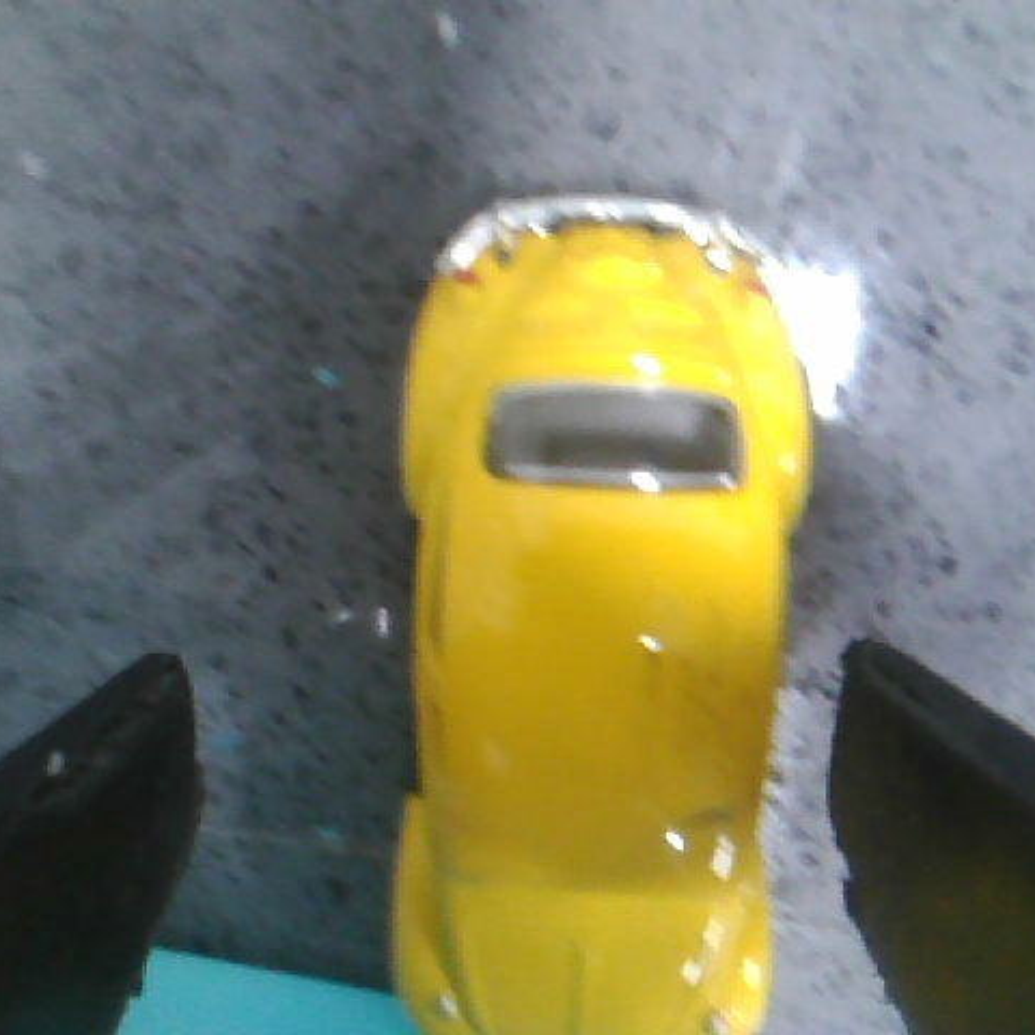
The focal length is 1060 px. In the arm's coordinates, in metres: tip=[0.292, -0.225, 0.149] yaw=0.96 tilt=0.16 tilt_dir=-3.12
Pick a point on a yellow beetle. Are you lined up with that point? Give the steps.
Yellow beetle: pixel (606, 419)
Going straight down, the gripper lands at: (502, 776)
Gap right in the image ≈ 0.009 m
Gap up in the image ≈ 0.041 m
Image right, in the arm's axes = (cos(yaw), sin(yaw)) = (cos(0.96), sin(0.96)) = (0.574, 0.819)
Image up, in the arm's axes = (-sin(yaw), cos(yaw)) = (-0.819, 0.574)
Move = gap right × image right + gap up × image up = 0.009 × (0.574, 0.819) + 0.041 × (-0.819, 0.574) = (-0.028, 0.031) m
New position = tip + move = (0.292, -0.225) + (-0.028, 0.031) = (0.264, -0.194) m
Length of the move = √((-0.028)² + 0.031²) = 0.042 m
Lined up (within 0.02 m)? 0.042 ≥ 0.02, so no
